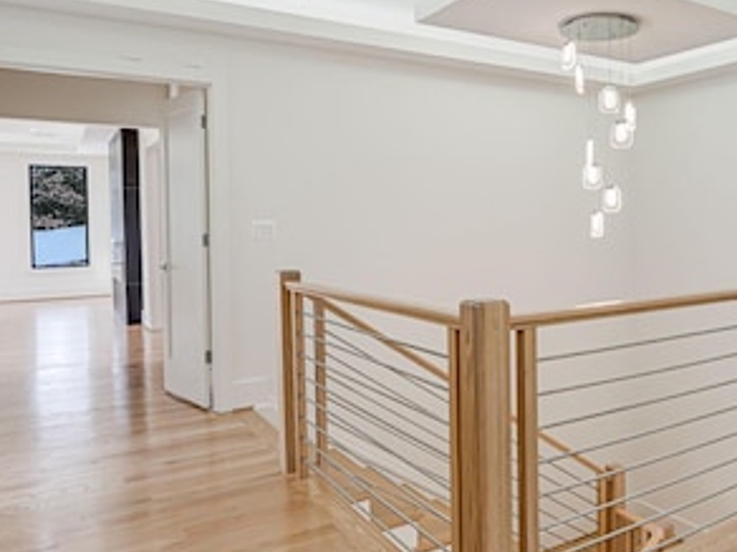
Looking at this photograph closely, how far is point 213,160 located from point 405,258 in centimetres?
148

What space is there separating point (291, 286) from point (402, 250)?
1.95 meters

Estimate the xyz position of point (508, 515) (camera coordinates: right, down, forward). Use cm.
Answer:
(39, 65, 192)

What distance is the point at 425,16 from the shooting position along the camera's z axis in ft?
13.4

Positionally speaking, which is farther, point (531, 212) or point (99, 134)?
point (99, 134)

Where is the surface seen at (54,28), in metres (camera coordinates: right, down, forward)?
(-1.66, -1.37, 4.27)

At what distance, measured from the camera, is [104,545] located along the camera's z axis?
2.98 meters

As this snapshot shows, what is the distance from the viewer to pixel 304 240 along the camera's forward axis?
4.91 meters

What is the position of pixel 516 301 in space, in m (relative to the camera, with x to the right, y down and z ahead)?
(1.24, 0.20, 5.70)

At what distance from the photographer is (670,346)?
5966 millimetres

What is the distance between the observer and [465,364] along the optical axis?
1.90 meters

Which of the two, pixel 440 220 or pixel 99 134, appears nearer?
pixel 440 220

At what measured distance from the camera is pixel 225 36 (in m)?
4.61

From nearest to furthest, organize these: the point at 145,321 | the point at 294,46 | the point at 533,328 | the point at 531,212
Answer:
1. the point at 533,328
2. the point at 294,46
3. the point at 531,212
4. the point at 145,321

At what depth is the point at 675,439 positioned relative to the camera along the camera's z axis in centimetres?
577

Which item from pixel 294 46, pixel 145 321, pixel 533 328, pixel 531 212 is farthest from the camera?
pixel 145 321

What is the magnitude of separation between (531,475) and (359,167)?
3378mm

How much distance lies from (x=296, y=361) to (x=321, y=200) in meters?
1.73

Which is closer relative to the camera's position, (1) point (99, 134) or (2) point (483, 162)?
(2) point (483, 162)

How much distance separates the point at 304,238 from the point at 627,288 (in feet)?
10.4

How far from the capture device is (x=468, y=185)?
544 centimetres

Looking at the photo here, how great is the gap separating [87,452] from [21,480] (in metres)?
0.42

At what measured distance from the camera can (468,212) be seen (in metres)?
5.46
